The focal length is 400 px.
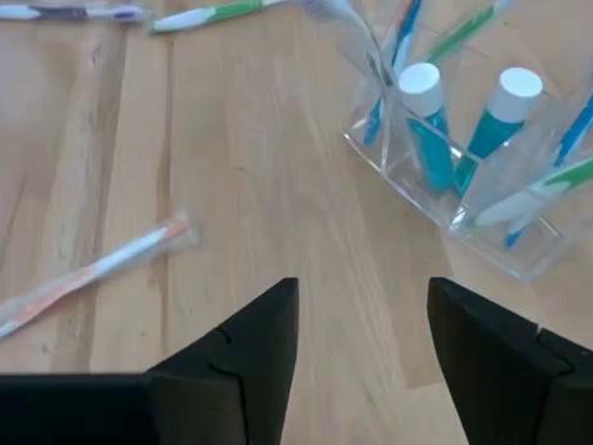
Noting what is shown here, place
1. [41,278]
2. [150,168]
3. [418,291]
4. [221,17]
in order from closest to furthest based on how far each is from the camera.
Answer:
[418,291], [41,278], [150,168], [221,17]

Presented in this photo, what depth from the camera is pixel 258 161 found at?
1.018 feet

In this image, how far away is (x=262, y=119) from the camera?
33.1cm

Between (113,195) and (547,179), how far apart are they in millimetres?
288

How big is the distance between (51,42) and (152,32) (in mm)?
101

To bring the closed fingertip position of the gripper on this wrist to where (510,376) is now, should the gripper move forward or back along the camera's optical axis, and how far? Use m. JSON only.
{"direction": "back", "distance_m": 0.043}

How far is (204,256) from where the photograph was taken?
27.5cm

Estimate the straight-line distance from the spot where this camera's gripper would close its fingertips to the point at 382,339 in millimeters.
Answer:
139

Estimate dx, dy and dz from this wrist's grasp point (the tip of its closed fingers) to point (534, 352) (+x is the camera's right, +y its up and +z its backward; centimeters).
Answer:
(2.1, -0.2, 4.6)

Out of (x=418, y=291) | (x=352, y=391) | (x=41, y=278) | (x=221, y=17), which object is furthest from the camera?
(x=221, y=17)

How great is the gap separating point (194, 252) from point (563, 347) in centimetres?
24.2

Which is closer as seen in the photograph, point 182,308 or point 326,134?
point 182,308

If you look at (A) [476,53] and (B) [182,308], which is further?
(A) [476,53]

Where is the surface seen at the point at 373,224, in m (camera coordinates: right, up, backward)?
(0.053, -0.001, -0.272)

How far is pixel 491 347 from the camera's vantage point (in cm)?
7.1

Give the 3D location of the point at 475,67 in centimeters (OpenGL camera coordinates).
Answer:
(15.4, 13.4, -33.5)

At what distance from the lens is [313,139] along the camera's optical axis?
0.315 m

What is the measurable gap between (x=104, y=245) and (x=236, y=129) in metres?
0.131

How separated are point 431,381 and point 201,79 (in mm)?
304

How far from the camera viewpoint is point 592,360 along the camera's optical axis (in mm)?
59

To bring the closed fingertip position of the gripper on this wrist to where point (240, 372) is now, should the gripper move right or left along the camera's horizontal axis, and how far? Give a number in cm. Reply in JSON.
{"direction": "left", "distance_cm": 2.6}

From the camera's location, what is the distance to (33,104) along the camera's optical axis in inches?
14.53

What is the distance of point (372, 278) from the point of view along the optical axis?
25.3 cm

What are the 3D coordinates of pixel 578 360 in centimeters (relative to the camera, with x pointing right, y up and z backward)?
(4.4, -2.2, -5.9)

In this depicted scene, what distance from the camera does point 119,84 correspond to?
370mm

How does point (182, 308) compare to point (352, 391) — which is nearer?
point (352, 391)

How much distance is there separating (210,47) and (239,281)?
0.785ft
